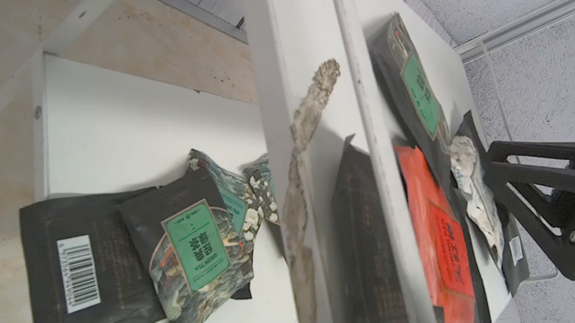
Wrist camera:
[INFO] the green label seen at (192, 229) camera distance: 25.9 centimeters.
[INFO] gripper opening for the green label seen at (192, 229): 3.1 centimeters.
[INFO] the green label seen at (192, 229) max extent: 4.8 centimeters.
